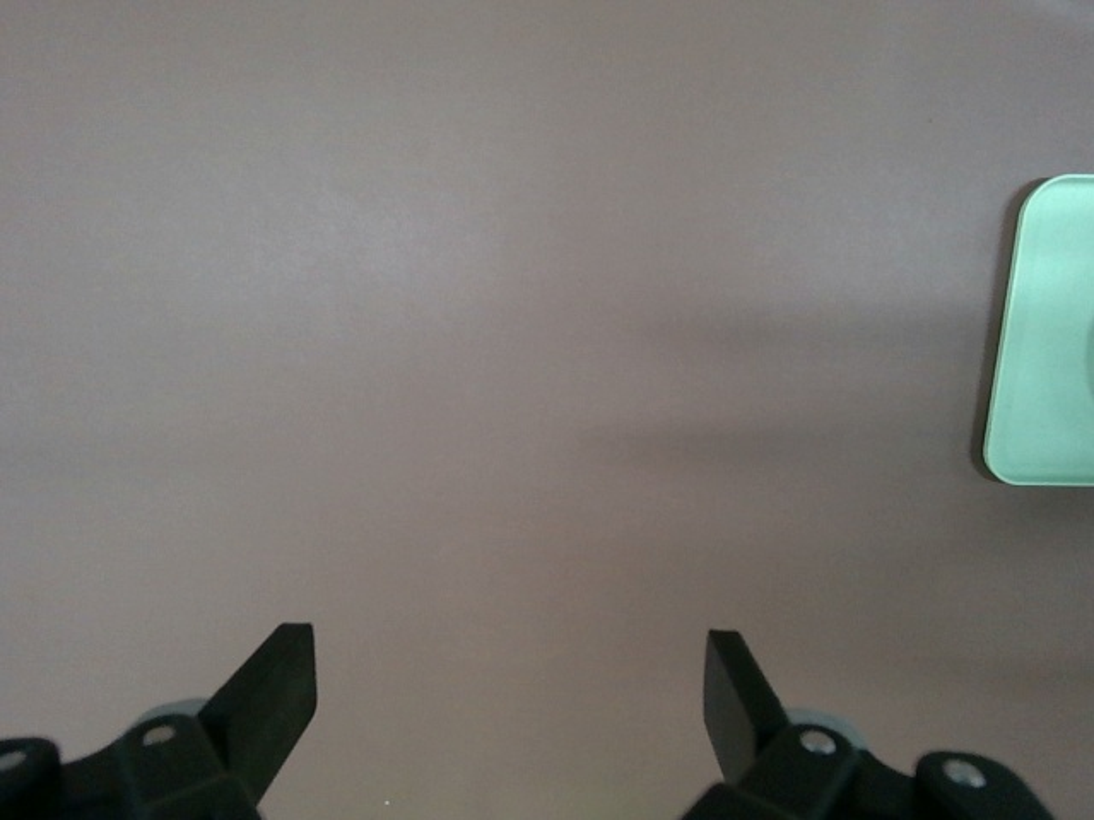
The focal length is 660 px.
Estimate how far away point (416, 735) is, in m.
0.646
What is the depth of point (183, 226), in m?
0.554
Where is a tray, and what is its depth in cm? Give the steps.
Location: (1038, 443)
Edges: (1039, 187), (1039, 484)
Size in pixels = 484 - 187 = 297 px
Physical size ~ 26.1 cm
Distance from the camera = focal length * physical size / size in pixels = 660 * 26.1 / 297 = 58.0 cm
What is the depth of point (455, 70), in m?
0.533
